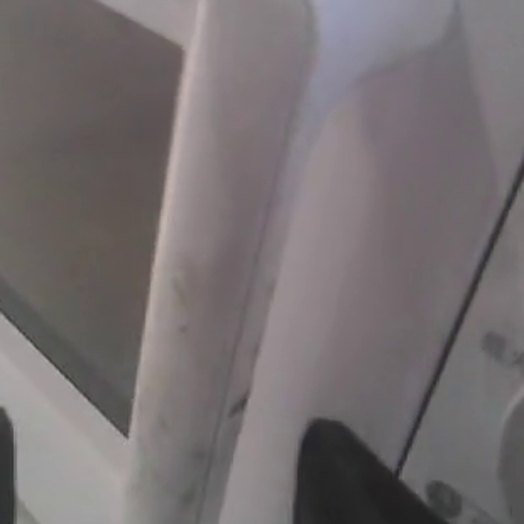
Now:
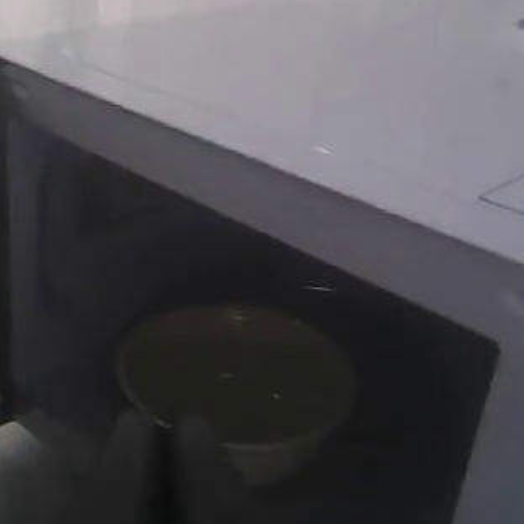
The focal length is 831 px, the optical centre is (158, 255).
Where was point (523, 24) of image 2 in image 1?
out of view
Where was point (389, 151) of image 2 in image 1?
out of view
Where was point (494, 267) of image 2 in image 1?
out of view
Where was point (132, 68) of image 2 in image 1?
out of view
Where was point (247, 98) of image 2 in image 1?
out of view
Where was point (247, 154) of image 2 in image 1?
out of view
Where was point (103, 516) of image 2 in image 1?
on the gripper
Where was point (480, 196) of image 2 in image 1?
out of view
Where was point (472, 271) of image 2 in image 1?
out of view
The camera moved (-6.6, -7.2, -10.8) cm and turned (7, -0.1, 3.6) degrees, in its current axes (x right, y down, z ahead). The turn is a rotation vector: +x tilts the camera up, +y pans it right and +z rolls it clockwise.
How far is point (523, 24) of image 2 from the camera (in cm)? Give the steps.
Same point in image 1: out of view, so can't triangulate
Depth ≈ 63.3 cm
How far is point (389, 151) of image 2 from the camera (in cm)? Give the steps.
Same point in image 1: out of view, so can't triangulate
Depth ≈ 34.2 cm
